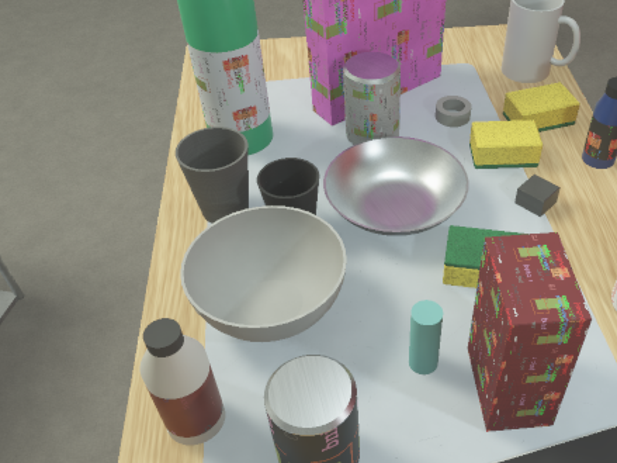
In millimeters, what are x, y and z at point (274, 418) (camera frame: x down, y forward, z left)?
(144, 520, 26)

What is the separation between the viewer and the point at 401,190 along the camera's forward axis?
0.85m

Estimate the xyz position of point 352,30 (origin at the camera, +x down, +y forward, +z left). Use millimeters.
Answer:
(-260, 885, -58)

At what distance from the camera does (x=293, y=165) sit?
2.631 feet

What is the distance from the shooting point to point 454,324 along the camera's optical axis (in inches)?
27.55

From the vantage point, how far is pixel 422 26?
952mm

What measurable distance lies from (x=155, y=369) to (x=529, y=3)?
2.548 feet

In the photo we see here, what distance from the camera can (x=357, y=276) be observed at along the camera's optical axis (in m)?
0.76

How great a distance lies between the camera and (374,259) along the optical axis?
2.544ft

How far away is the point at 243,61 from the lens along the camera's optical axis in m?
0.84

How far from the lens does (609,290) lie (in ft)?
2.35

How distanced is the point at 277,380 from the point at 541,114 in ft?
1.87

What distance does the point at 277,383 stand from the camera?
53.9cm

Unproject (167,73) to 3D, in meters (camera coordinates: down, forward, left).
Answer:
(-0.632, 2.815, 0.559)
